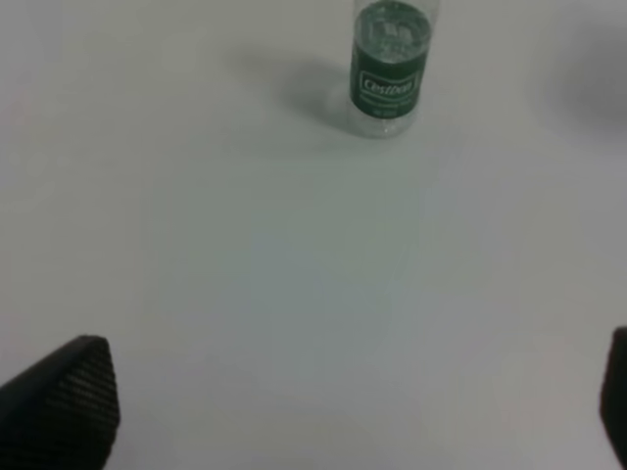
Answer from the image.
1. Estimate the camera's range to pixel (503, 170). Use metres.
0.445 m
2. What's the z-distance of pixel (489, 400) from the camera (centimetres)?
35.4 cm
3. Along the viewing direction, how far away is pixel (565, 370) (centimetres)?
11.2 cm
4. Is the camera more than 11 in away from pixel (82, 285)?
yes
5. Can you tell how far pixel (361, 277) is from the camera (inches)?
15.7 in
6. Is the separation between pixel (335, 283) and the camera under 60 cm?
yes
